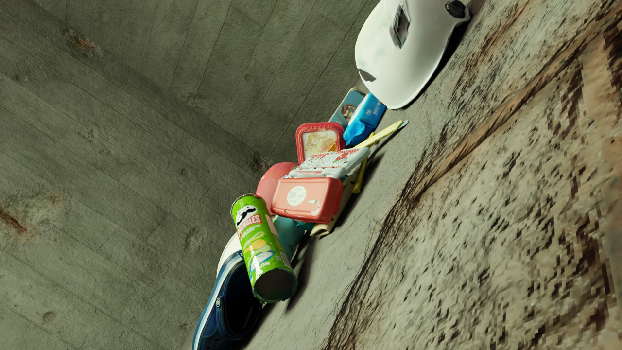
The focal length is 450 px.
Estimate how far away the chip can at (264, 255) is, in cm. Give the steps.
Edge pixels: (249, 194), (279, 301)
True size parallel to the image plane ~ 19.2 cm
Apparent size = sqrt((279 - 249)**2 + (301 - 194)**2) = 111 px
Distance = focal length * true size / apparent size = 450 * 19.2 / 111 = 77.8 cm
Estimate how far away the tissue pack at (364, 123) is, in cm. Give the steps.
Edge pixels: (376, 97), (346, 147)
True size parallel to the image plane ~ 13.3 cm
Apparent size = sqrt((376 - 346)**2 + (147 - 97)**2) = 58 px
Distance = focal length * true size / apparent size = 450 * 13.3 / 58 = 103.2 cm
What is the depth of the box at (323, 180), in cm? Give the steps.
Edge pixels: (272, 212), (369, 148)
True size parallel to the image plane ~ 20.6 cm
Apparent size = sqrt((369 - 272)**2 + (212 - 148)**2) = 116 px
Distance = focal length * true size / apparent size = 450 * 20.6 / 116 = 79.9 cm
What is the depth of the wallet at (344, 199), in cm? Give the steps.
Edge pixels: (356, 174), (315, 237)
True size parallel to the image plane ~ 13.0 cm
Apparent size = sqrt((356 - 315)**2 + (237 - 174)**2) = 75 px
Distance = focal length * true size / apparent size = 450 * 13.0 / 75 = 78.0 cm
